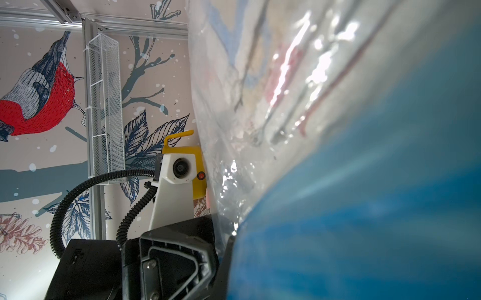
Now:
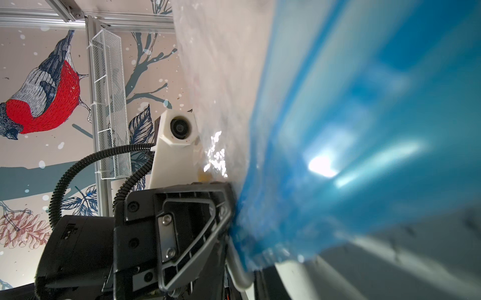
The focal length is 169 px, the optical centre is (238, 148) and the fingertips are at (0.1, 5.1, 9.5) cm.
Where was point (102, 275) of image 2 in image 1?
[103, 297]
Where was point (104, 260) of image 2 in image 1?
[106, 284]
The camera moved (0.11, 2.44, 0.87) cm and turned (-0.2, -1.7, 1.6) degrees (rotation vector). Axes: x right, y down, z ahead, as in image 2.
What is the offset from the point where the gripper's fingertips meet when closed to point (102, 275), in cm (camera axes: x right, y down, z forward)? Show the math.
Match in image 1: (103, 297)
Lens distortion: small, but non-square pixels can throw off triangulation
Estimated depth ≈ 15.7 cm
Right of the camera ≈ -12.7 cm
Down from the camera ≈ 11.1 cm
From the fingertips = (right, down, depth) - fingertips = (-12.7, 11.1, 15.7) - (0.1, 5.1, 9.5) = (-12.8, 6.0, 6.2) cm
Between the fingers? no
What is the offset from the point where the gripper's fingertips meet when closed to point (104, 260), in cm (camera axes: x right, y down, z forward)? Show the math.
Match in image 1: (106, 284)
Lens distortion: small, but non-square pixels can throw off triangulation
Estimated depth ≈ 15.8 cm
Right of the camera ≈ -12.6 cm
Down from the camera ≈ 9.9 cm
From the fingertips = (right, down, depth) - fingertips = (-12.6, 9.9, 15.8) - (0.1, 5.1, 9.5) = (-12.7, 4.8, 6.3) cm
Between the fingers? no
